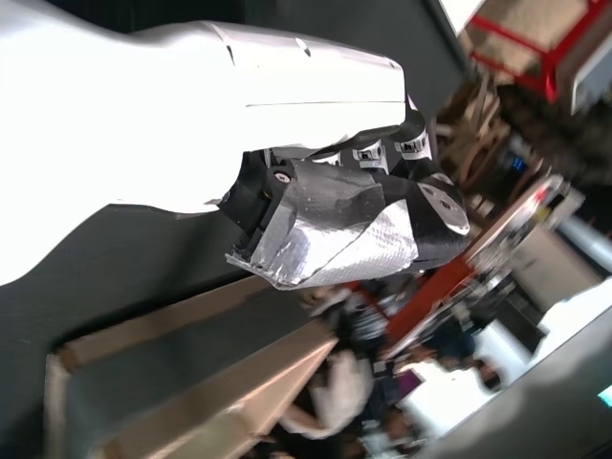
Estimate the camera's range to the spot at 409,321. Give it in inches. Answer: 64.1 inches.
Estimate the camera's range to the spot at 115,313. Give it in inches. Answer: 11.4 inches.
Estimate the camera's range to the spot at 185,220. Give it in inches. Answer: 10.6 inches.
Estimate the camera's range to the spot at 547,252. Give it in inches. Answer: 68.2 inches.
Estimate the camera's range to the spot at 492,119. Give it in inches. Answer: 97.6 inches.
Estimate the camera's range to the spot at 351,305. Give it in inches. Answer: 83.3 inches.
